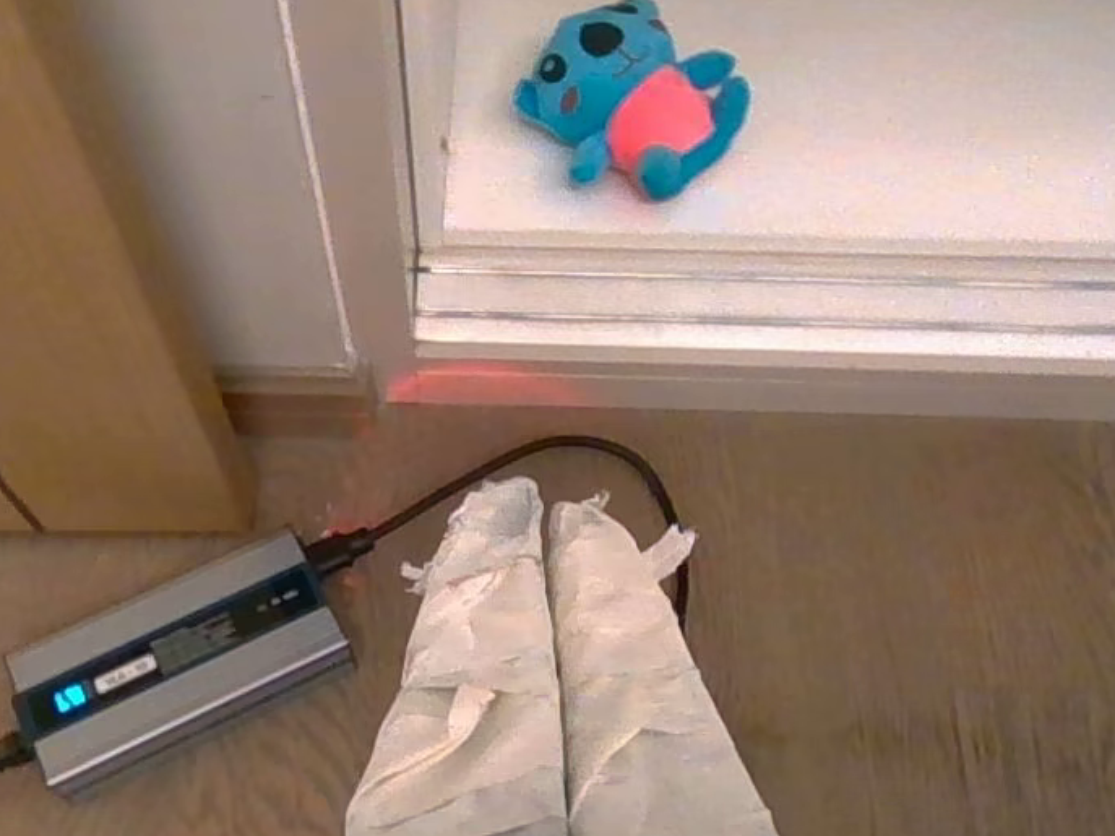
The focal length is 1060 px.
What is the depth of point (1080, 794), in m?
0.700
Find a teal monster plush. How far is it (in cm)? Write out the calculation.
Location: (614, 94)
Endpoints: (548, 45), (714, 161)
Size in the image = √((714 − 548)² + (161 − 45)²) = 203 px
Actual size ≈ 15.6 cm
Distance from the camera = focal length × actual size ÷ size in the image = 1060 × 15.6 ÷ 203 = 81.5 cm
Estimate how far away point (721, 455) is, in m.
0.819
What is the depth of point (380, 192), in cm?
64.3
